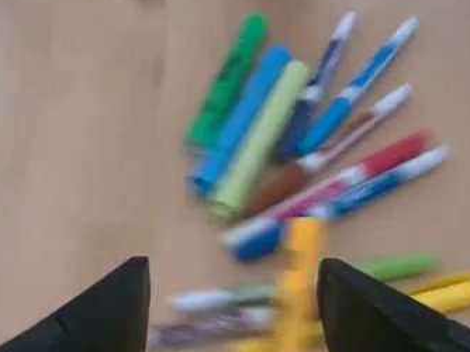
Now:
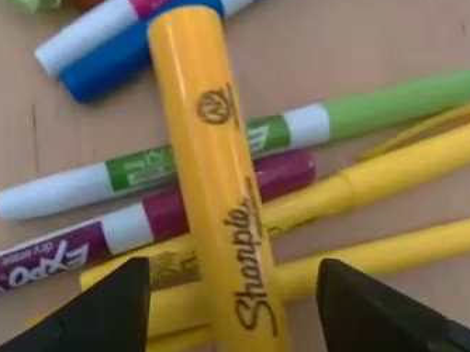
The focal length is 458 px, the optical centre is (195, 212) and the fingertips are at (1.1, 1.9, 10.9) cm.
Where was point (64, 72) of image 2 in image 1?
[235, 247]
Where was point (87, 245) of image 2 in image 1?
[233, 324]
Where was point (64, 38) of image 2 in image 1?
[236, 231]
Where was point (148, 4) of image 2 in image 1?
[283, 218]
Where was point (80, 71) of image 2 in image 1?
[243, 247]
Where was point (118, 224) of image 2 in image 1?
[253, 315]
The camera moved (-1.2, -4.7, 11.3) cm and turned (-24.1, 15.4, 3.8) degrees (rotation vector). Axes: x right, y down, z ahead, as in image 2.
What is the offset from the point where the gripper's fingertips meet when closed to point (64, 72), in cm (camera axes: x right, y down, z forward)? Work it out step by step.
In image 1: (235, 247)
Lens distortion: small
With the camera's turn undone = (235, 247) rotated by (24.1, -15.4, -3.8) degrees = (103, 47)
Disparity in x = 103 - 64 = 39 px
Pixels from centre = 103 - 195 = -92 px
Depth = (focal length * move right - pixels from centre * move ahead) / disparity = (458 * (-1.2) - (-92) * 11.3) / 39 = (-549.6 - (-1039.6)) / 39 = 490 / 39 = 12.6 cm
Right of the camera = (x - centre x) * depth / focal length = (64 - 195) * 12.6 / 458 = -3.6 cm
Down from the camera = (y - centre y) * depth / focal length = (72 - 212) * 12.6 / 458 = -3.9 cm
Offset = (right, down, depth) - fingertips = (-3.6, -3.9, 12.6) - (1.1, 1.9, 10.9) = (-4.7, -5.8, 1.7) cm
Between the fingers? no
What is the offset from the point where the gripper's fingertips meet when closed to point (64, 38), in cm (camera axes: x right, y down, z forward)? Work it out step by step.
In image 1: (236, 231)
Lens distortion: small
With the camera's turn undone = (236, 231) rotated by (24.1, -15.4, -3.8) degrees = (103, 29)
Disparity in x = 103 - 64 = 39 px
Pixels from centre = 103 - 195 = -92 px
Depth = (focal length * move right - pixels from centre * move ahead) / disparity = (458 * (-1.2) - (-92) * 11.3) / 39 = (-549.6 - (-1039.6)) / 39 = 490 / 39 = 12.6 cm
Right of the camera = (x - centre x) * depth / focal length = (64 - 195) * 12.6 / 458 = -3.6 cm
Down from the camera = (y - centre y) * depth / focal length = (38 - 212) * 12.6 / 458 = -4.8 cm
Offset = (right, down, depth) - fingertips = (-3.6, -4.8, 12.6) - (1.1, 1.9, 10.9) = (-4.7, -6.7, 1.7) cm
Between the fingers? no
